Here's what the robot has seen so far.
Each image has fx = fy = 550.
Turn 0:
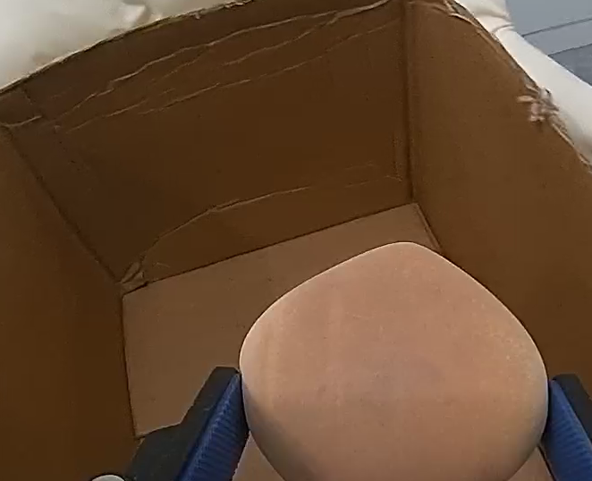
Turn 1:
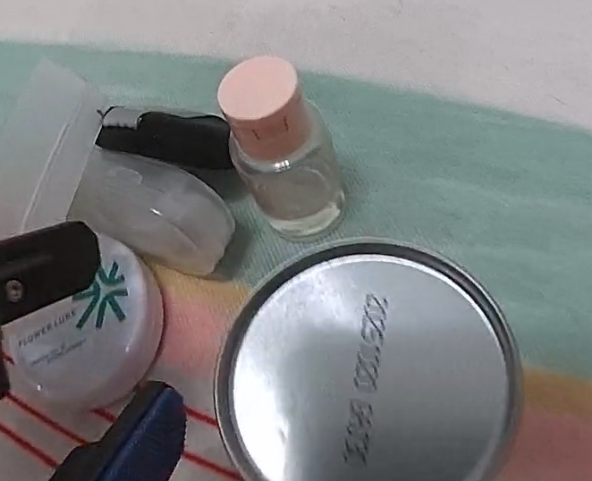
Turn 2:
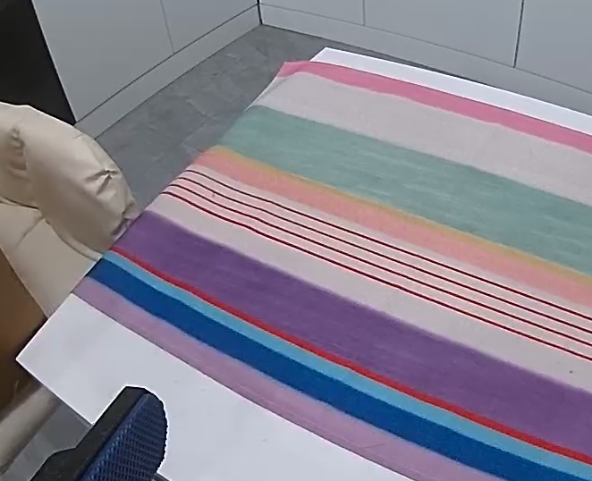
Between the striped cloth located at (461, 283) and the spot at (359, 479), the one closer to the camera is the spot at (359, 479).
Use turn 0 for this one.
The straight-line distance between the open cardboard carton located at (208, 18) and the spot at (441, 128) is 15 cm.
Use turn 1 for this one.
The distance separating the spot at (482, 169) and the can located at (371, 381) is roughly 10 cm.
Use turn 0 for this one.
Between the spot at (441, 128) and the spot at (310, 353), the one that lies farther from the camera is the spot at (441, 128).
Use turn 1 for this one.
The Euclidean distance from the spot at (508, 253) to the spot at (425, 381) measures 8 cm.
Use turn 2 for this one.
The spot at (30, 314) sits 45 cm from the camera.
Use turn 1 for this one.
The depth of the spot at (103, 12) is 25 cm.
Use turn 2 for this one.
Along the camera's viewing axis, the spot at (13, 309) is 43 cm out.
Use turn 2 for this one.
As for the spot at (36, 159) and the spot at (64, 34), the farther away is the spot at (64, 34).
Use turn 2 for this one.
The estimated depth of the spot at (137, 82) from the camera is 151 cm.
